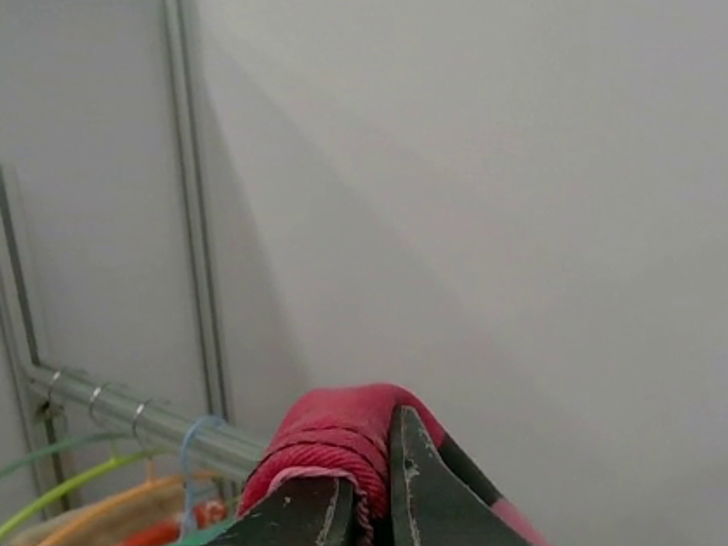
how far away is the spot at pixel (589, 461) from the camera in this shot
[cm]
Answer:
roughly 68.3cm
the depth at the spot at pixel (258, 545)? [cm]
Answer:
roughly 7.6cm
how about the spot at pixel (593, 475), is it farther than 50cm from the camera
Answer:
yes
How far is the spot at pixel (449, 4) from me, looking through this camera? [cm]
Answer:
roughly 70.7cm
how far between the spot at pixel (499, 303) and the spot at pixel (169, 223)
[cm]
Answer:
roughly 50.5cm
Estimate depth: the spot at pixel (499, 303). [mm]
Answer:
roughly 724mm
